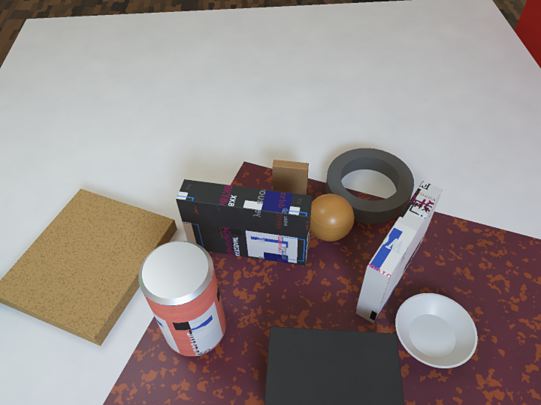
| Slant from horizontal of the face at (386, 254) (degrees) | 0 degrees |
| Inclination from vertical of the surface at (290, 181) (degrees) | 0 degrees |
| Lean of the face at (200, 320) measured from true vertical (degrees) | 0 degrees |
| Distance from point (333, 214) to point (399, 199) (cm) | 10 centimeters |
